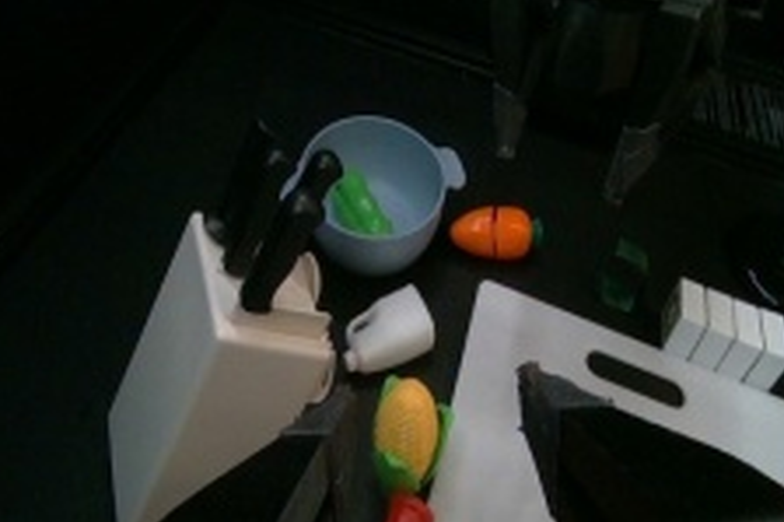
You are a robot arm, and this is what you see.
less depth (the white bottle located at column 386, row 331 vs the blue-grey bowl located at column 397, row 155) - The white bottle
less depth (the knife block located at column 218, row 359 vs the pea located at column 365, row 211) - The knife block
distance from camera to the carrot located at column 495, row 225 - 48 cm
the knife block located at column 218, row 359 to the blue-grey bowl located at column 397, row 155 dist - 28 cm
